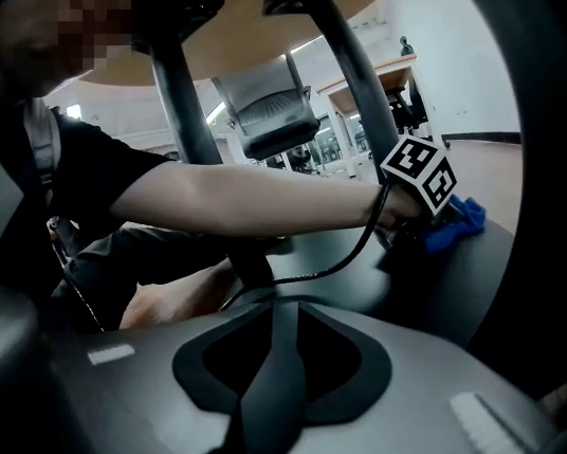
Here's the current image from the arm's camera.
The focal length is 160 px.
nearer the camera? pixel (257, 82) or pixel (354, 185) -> pixel (354, 185)
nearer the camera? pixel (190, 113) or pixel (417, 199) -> pixel (417, 199)
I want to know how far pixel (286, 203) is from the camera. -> about 8.1 in
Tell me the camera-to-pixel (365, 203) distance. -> about 8.1 in
